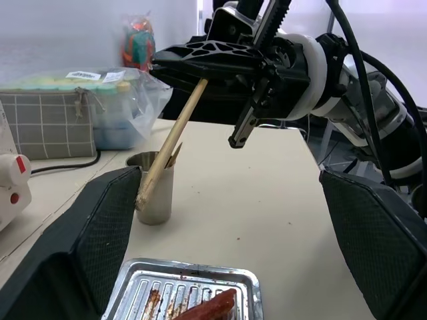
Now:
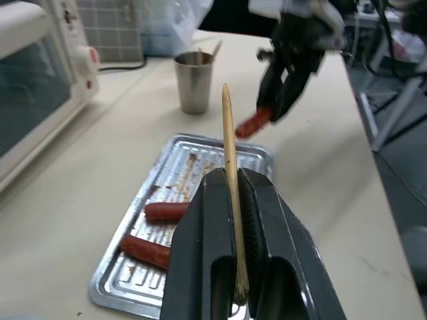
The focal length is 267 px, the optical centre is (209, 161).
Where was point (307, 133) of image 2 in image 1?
[293, 239]
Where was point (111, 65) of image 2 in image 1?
[56, 163]
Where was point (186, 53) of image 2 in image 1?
[142, 154]
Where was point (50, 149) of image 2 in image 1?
out of view
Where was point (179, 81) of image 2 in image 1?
hidden
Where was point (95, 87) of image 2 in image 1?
[25, 198]
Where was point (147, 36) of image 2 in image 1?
[101, 130]
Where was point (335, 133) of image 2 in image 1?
[323, 236]
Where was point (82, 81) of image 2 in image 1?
[4, 194]
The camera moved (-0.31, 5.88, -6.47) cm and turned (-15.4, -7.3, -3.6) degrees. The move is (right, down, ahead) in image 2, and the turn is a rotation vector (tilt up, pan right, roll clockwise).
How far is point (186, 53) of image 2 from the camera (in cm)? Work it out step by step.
Same point in image 1: (142, 154)
Lens distortion: small
With the camera's turn undone = (142, 154) rotated by (15.4, 7.3, 3.6) degrees = (178, 78)
Disparity in y = 78 − 53 = 25 px
Pixels from centre = 78 − 161 = -83 px
Depth = (focal length × move down − pixels from centre × move ahead) ÷ disparity = (267 × 5.88 − (-83) × (-6.47)) ÷ 25 = (1569.96 − 537.01) ÷ 25 = 1032.95 ÷ 25 = 41.3 cm
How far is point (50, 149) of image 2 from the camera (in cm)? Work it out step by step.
Same point in image 1: out of view, so can't triangulate
Depth ≈ 35.6 cm
